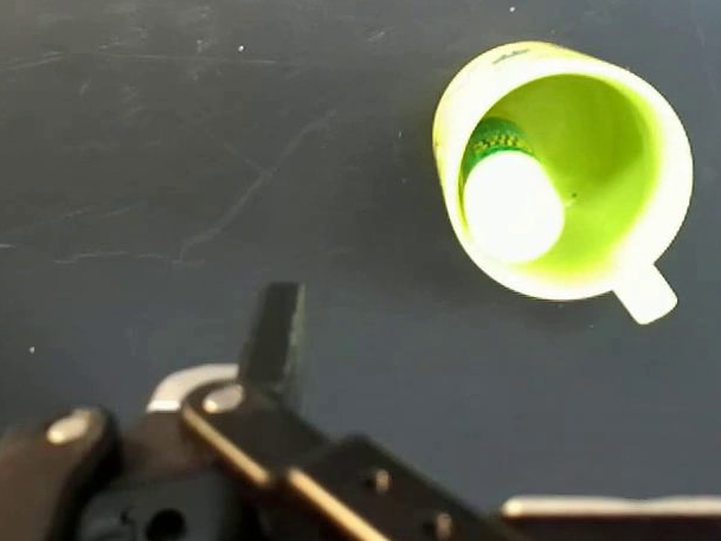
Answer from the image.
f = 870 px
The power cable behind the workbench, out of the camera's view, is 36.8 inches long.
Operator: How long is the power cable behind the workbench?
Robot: The power cable behind the workbench is 36.8 inches long.
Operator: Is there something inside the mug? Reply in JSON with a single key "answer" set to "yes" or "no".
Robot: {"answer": "yes"}
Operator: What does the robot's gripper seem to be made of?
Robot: The gripper seems to be made of dark metal or plastic parts joined with metal fasteners.
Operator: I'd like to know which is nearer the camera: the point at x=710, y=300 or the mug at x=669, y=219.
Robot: The mug at x=669, y=219.
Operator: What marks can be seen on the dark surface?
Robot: The dark surface has thin, pale scratches and a few small light specks.
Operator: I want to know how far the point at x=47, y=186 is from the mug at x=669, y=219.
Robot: 10.8 inches.
